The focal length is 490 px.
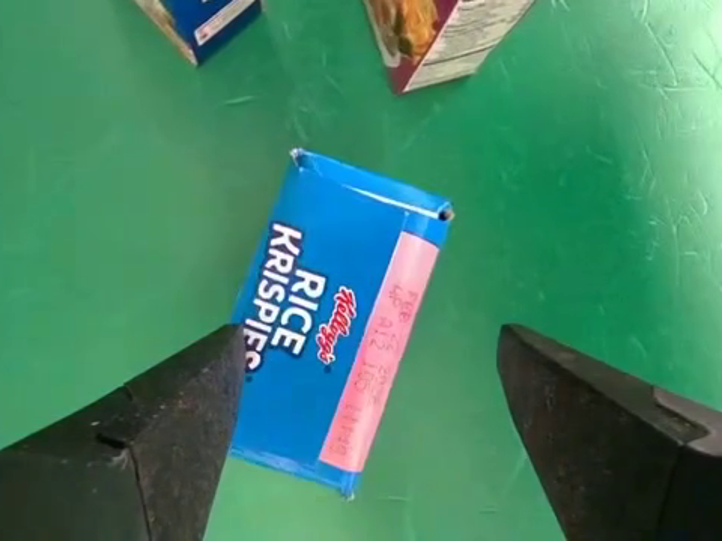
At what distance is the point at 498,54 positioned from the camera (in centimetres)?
24.9

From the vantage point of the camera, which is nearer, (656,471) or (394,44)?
(656,471)

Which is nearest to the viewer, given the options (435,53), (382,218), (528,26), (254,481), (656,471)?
(656,471)

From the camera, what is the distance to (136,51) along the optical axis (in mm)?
221

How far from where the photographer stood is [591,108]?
0.26 meters

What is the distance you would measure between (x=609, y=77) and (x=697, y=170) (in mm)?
68

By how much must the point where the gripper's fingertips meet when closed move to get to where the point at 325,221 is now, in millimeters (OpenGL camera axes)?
(-14, 30, -13)

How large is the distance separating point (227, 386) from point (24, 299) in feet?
0.57

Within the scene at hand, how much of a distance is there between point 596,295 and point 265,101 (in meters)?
0.19

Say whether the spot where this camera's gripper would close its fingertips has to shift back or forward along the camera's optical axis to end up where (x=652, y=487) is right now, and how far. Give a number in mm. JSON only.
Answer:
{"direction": "back", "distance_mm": 44}

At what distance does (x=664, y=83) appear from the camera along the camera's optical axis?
26.2cm

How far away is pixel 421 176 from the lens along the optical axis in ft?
0.79

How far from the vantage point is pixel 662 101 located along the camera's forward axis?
0.859 feet

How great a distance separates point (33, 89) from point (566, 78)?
258 millimetres

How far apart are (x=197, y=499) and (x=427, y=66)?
0.19 meters

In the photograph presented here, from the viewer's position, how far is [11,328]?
0.688 ft

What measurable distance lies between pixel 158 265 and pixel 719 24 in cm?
31.5

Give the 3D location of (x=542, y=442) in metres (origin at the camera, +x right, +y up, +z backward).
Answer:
(0.033, -0.032, -0.091)

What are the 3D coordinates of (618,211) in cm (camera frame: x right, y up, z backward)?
(13.2, 3.1, -25.7)

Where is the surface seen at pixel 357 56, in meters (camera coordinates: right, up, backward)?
(-0.002, 0.104, -0.237)

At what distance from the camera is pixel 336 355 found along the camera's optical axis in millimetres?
122

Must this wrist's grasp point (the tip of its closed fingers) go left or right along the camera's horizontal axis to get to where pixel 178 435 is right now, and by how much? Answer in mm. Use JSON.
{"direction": "left", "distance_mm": 31}

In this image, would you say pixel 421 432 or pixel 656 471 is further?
pixel 421 432

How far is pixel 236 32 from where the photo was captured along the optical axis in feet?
0.74

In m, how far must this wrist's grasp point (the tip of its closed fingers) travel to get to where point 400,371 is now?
0.13

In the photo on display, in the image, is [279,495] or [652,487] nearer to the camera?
[652,487]

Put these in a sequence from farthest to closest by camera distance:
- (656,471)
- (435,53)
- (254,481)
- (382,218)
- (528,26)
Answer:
(528,26) > (254,481) > (435,53) > (382,218) > (656,471)
